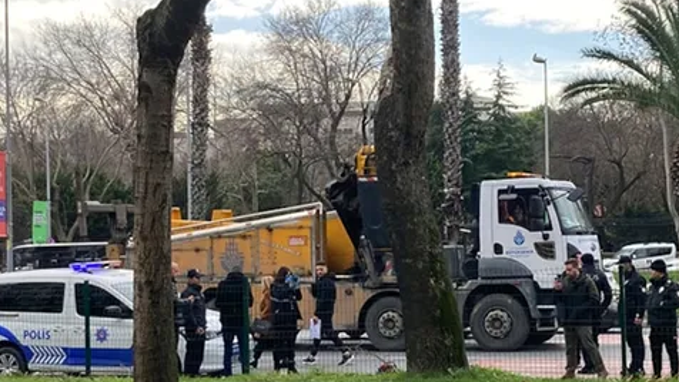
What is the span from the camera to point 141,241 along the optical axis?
6.47m

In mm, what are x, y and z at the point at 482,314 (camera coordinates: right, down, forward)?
(2496, 2148, 17804)

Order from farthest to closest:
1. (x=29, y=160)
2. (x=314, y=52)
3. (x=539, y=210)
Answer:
(x=29, y=160)
(x=314, y=52)
(x=539, y=210)

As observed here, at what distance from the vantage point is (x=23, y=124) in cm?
5141

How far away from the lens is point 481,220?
715 inches

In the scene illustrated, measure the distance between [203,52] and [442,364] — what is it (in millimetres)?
23254

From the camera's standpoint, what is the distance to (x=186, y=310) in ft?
46.4

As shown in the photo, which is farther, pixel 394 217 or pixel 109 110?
pixel 109 110

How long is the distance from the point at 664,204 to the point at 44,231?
39082 mm

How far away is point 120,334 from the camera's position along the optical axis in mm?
14578

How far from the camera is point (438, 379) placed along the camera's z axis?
1132 cm

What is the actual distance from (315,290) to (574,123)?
154 ft

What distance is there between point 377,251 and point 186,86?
2721 centimetres

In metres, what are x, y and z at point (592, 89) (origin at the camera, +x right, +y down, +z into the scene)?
(6.64, -2.68, 26.88)

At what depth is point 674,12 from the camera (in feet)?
87.8

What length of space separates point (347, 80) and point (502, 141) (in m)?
16.9

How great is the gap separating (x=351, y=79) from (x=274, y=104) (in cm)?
348

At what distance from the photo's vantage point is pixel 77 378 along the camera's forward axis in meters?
13.6

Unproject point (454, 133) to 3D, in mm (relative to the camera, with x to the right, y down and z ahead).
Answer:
(3002, -1510, 26837)

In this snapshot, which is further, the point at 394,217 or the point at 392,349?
the point at 392,349

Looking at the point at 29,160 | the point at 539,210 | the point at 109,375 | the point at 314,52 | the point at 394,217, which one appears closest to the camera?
the point at 394,217

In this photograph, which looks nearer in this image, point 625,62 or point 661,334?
point 661,334

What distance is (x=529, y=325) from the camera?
17690 millimetres
